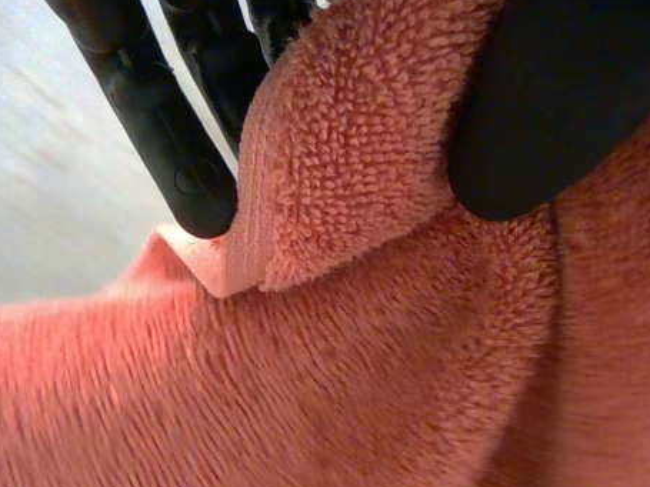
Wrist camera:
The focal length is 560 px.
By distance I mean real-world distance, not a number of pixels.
**How far is the spot at pixel (103, 197) located from the spot at pixel (99, 100)? Tell me briefly.**
roughly 130 millimeters

**How far away does the spot at pixel (22, 6) sit from the point where this was shot? Tell me briefly.**
About 730 millimeters from the camera.

**Distance of the spot at pixel (89, 153) from the lens? Tell me briefly.**
647 millimeters, roughly.

**I'm checking: the spot at pixel (113, 117) further than 400 millimeters from the camera?**
Yes.

**Estimate depth: the spot at pixel (99, 100). Tell me briefly.**
673 millimeters, roughly.

**Distance of the spot at pixel (89, 153) relative to the spot at pixel (109, 193)? Tell me briefly.**
The distance is about 59 millimeters.

**depth from camera for the spot at pixel (109, 193)
Tell me briefly.**
The spot at pixel (109, 193) sits about 627 millimeters away.

